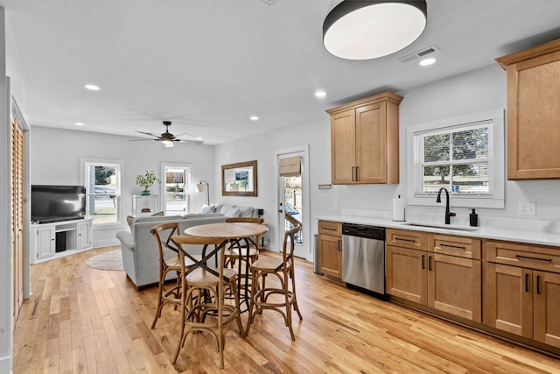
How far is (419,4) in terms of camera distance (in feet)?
4.78

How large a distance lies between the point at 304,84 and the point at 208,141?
15.3 ft

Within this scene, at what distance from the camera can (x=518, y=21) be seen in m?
2.19

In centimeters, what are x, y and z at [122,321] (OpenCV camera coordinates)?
(-160, 136, 285)

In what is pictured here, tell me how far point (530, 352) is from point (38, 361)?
13.0 ft

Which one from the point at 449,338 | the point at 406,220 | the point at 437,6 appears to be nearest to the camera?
the point at 437,6

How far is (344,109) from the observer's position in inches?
159

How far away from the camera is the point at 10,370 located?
79.7 inches

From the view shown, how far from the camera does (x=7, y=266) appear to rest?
203cm

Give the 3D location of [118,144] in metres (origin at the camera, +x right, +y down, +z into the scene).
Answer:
(-3.85, -1.02, 6.69)

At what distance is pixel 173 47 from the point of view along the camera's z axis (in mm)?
2568

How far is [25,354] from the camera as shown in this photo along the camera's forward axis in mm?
2299

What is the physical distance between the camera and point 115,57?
2.75 meters

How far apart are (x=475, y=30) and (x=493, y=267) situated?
203cm

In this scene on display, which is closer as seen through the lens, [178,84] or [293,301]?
[293,301]

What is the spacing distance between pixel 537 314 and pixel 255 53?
3.29m

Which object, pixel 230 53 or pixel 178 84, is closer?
pixel 230 53

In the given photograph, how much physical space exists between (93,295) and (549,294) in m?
4.70

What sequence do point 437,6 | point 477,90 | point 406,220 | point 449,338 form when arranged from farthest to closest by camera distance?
point 406,220
point 477,90
point 449,338
point 437,6

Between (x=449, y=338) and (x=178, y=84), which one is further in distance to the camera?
(x=178, y=84)

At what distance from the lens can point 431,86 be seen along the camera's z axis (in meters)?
3.46

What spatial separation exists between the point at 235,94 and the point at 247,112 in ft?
3.10

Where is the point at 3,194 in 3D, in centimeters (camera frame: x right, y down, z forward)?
(-201, 5, 203)
